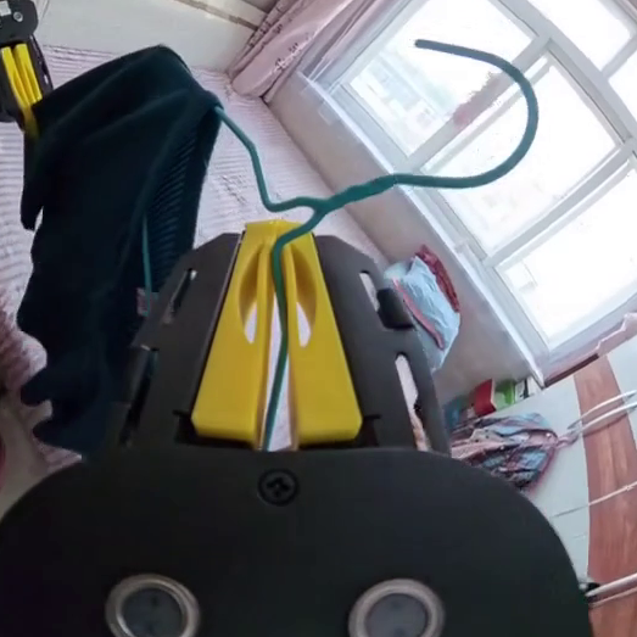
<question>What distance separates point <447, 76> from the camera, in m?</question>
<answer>1.93 meters</answer>
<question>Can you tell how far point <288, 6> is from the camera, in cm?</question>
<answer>168 centimeters</answer>
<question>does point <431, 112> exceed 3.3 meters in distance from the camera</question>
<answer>no</answer>
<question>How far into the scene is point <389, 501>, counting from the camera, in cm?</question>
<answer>5 centimeters</answer>
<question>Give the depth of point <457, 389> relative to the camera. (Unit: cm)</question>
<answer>274 centimeters</answer>
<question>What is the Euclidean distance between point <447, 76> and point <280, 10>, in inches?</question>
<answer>52 inches</answer>
